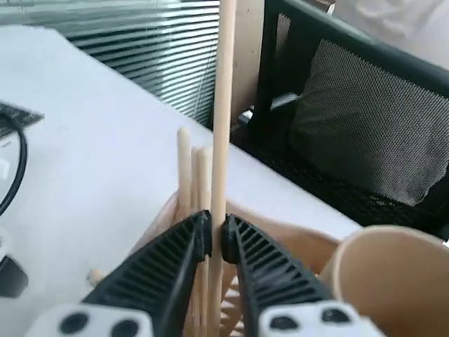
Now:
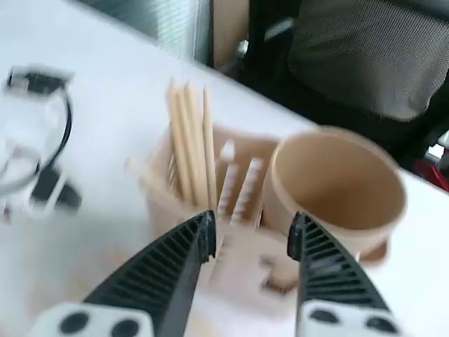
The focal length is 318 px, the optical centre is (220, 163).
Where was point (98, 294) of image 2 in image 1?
on the gripper
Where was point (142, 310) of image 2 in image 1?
on the gripper
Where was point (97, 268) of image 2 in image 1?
out of view
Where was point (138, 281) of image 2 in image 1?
on the gripper
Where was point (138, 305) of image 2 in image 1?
on the gripper
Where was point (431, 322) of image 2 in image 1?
out of view
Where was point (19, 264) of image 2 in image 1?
out of view
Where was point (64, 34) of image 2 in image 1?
[51, 75]
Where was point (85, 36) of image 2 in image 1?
[74, 81]
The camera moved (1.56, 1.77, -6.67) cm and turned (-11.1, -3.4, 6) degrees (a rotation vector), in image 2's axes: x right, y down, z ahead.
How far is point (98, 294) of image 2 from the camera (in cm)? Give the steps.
In image 1: it moves with the camera, so can't triangulate
Depth: about 8.3 cm
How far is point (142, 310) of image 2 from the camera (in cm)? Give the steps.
In image 1: it moves with the camera, so can't triangulate
Depth: about 7.9 cm
